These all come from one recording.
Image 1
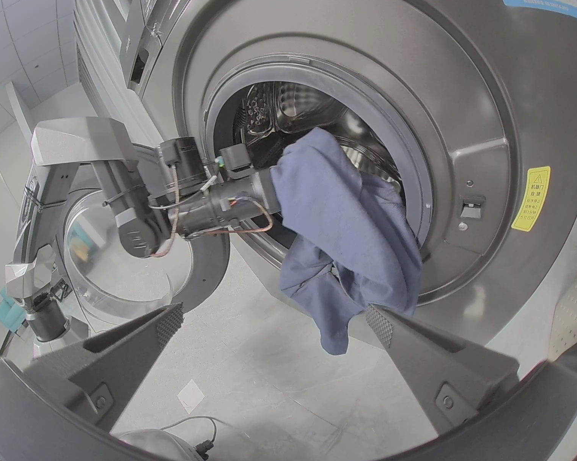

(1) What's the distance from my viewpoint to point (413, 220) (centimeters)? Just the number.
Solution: 16.6
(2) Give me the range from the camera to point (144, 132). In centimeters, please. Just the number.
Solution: 129.0
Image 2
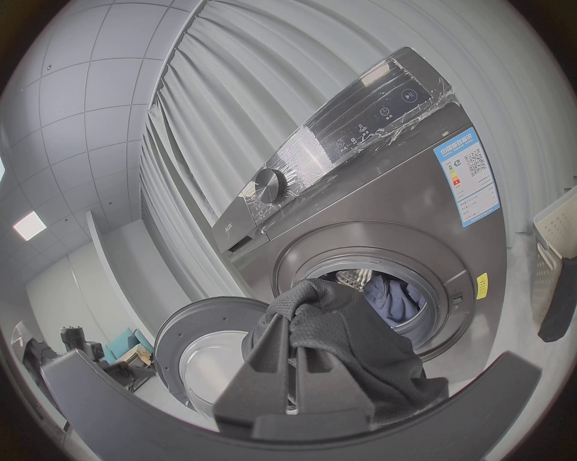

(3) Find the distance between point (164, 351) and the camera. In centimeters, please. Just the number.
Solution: 27.0
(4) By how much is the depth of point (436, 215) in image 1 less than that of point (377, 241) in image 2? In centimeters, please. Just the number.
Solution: 6.9
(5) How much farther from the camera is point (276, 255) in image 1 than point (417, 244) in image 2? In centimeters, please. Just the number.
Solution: 22.5
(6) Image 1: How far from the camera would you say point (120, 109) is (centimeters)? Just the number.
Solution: 127.3
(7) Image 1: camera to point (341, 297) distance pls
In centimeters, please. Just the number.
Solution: 34.3
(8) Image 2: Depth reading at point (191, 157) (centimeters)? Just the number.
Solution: 115.1
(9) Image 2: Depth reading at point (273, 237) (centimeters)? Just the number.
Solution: 31.6
